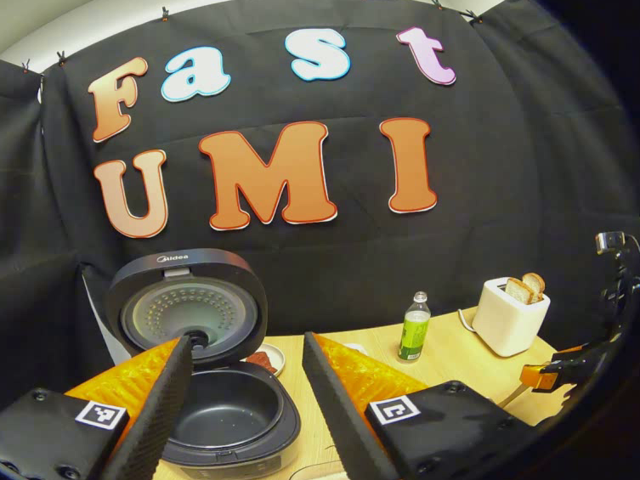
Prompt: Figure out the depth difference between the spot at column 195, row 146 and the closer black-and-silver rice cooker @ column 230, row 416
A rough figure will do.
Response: Approximately 0.31 meters.

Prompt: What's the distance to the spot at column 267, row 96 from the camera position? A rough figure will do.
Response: Approximately 0.66 meters.

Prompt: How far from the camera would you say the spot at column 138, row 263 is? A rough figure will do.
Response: Approximately 0.28 meters.

